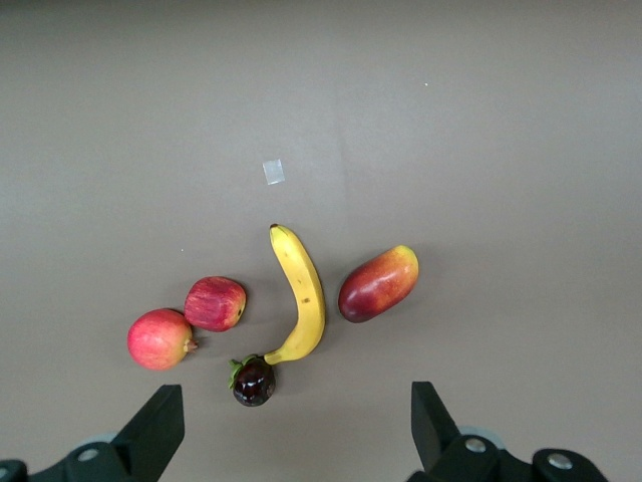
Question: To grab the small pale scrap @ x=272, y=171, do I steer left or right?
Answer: left

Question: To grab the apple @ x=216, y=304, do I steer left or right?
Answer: left

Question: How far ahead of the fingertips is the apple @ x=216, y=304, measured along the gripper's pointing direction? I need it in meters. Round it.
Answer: 0.32 m

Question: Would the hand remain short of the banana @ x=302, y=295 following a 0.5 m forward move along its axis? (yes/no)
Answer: no

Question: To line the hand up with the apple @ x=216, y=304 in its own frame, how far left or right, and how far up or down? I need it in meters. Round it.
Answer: 0.12 m left; 0.04 m down

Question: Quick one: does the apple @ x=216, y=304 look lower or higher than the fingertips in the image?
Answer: higher

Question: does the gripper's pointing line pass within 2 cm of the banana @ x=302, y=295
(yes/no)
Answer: no

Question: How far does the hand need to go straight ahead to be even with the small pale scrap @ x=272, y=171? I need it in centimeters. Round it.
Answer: 37 cm

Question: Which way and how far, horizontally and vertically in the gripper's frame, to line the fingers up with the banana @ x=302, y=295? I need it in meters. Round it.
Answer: 0.02 m left; 0.03 m down

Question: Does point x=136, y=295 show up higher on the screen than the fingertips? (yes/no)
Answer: yes

